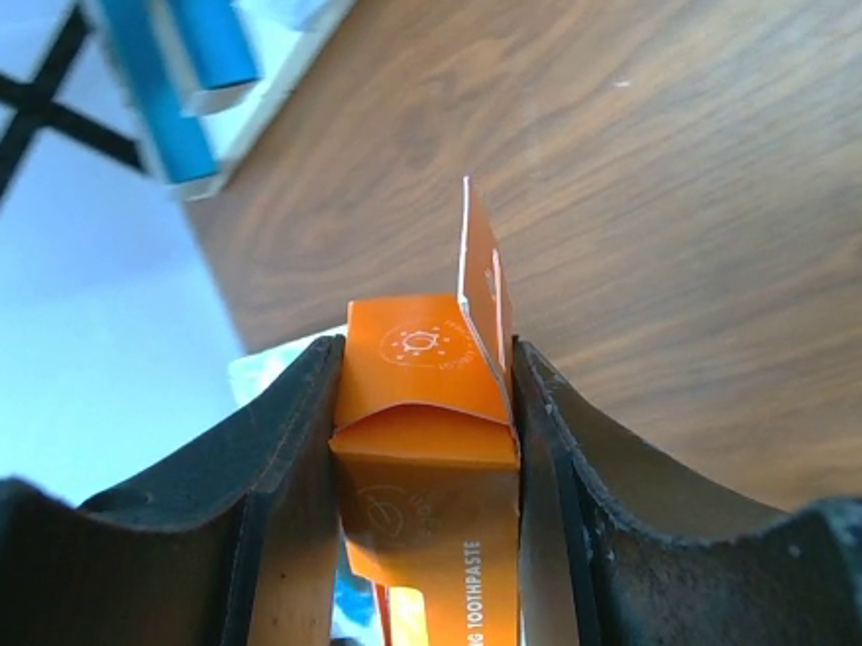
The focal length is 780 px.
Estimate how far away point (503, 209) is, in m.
0.364
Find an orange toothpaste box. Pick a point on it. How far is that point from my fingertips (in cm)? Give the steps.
Where the fingertips would meet: pixel (428, 352), depth: about 14.9 cm
Orange toothpaste box: pixel (427, 452), depth: about 11.3 cm
Forward = object depth - fingertip depth = 11.3 - 14.9 = -3.6 cm
Right of the fingertips: about 0.0 cm
Down from the fingertips: about 1.0 cm
Total distance = sqrt(forward^2 + right^2 + down^2) = sqrt((-3.6)^2 + 0.0^2 + 1.0^2) = 3.7 cm
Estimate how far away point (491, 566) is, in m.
0.125
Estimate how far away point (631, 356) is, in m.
0.327
